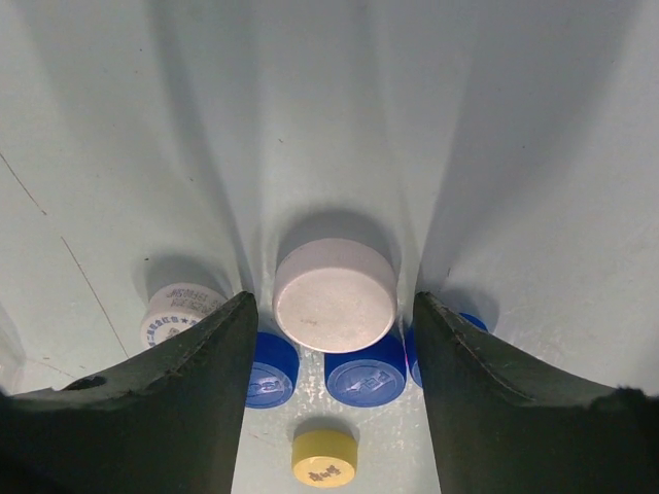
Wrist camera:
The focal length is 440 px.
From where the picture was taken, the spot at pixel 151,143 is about 12 cm away.
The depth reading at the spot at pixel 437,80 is 11 cm.
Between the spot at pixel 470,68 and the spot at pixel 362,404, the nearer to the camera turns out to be the spot at pixel 470,68.
